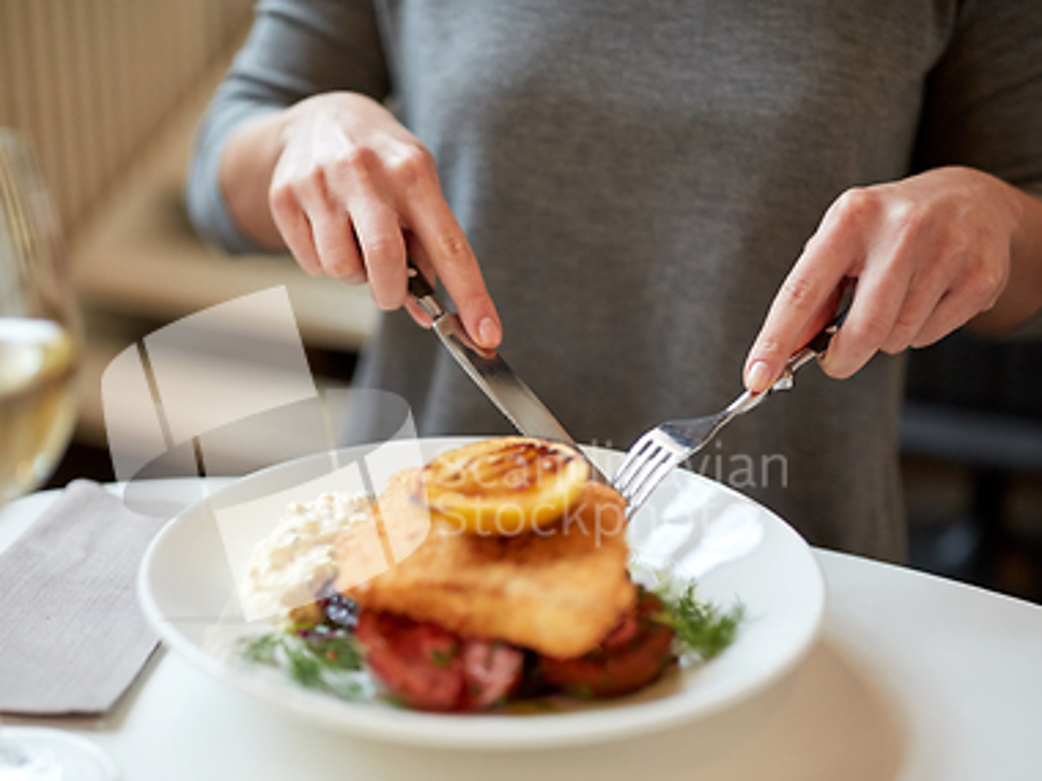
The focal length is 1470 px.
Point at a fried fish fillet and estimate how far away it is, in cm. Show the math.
Pixel: (494, 571)
Edge pixels: (338, 557), (634, 587)
Span in the image = sqrt((634 - 338)^2 + (587 - 557)^2) = 298 px
True span: about 10.3 cm
Depth = focal length * true span / span in the image = 1470 * 10.3 / 298 = 50.8 cm
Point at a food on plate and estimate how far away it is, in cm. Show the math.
Pixel: (494, 593)
Edge pixels: (248, 648), (736, 609)
Span in the image = sqrt((736 - 248)^2 + (648 - 609)^2) = 490 px
True span: about 17.1 cm
Depth = focal length * true span / span in the image = 1470 * 17.1 / 490 = 51.3 cm
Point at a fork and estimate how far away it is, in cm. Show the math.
Pixel: (697, 431)
Edge pixels: (618, 489), (843, 321)
Span in the image = sqrt((843 - 618)^2 + (489 - 321)^2) = 281 px
True span: about 12.2 cm
Depth = focal length * true span / span in the image = 1470 * 12.2 / 281 = 63.8 cm
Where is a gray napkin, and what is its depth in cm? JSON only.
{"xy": [45, 617], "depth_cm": 59.1}
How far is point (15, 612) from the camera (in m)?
0.595
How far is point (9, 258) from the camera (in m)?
0.431
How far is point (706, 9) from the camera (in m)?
0.865
